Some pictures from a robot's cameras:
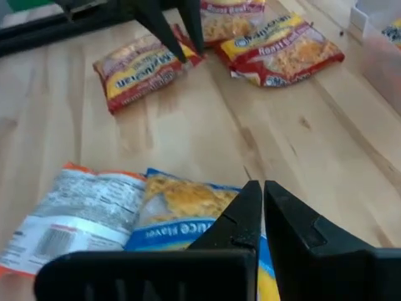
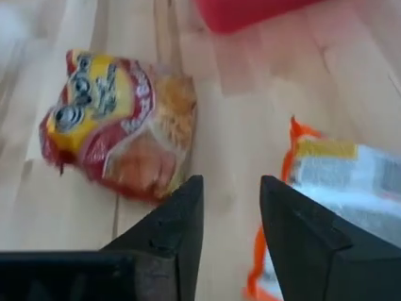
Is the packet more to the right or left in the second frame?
left

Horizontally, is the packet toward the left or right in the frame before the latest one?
right

